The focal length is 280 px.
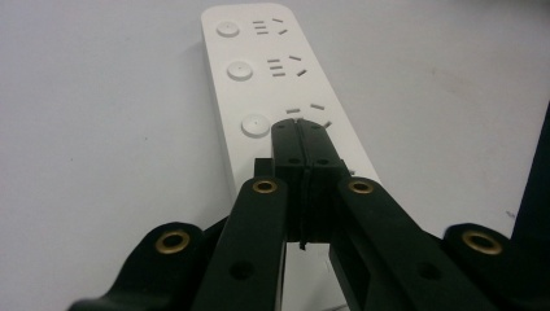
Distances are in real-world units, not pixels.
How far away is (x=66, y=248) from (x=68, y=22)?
8.27 inches

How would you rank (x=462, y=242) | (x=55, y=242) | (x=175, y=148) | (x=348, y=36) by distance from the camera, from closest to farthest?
(x=462, y=242), (x=55, y=242), (x=175, y=148), (x=348, y=36)

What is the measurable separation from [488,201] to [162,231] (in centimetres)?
18.4

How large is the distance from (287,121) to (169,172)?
0.274 ft

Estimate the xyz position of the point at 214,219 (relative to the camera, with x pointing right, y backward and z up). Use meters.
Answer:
(-0.032, -0.150, -0.034)

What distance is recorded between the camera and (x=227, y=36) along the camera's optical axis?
19.2 centimetres

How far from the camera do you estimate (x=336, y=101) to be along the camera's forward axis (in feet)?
0.55

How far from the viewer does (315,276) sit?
94 mm

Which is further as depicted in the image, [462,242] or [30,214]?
[30,214]

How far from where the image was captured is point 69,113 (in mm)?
185

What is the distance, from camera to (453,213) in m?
0.16

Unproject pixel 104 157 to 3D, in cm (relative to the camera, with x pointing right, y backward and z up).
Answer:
(-10.2, -16.8, -0.1)

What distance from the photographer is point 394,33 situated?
26.4 cm

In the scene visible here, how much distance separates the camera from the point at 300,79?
0.17m

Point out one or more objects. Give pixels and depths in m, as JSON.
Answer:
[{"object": "power strip", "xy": [273, 71], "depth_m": 0.177}]

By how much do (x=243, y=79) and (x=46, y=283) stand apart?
14.2cm

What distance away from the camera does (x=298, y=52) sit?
18.9 cm

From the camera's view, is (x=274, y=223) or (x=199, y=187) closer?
(x=274, y=223)
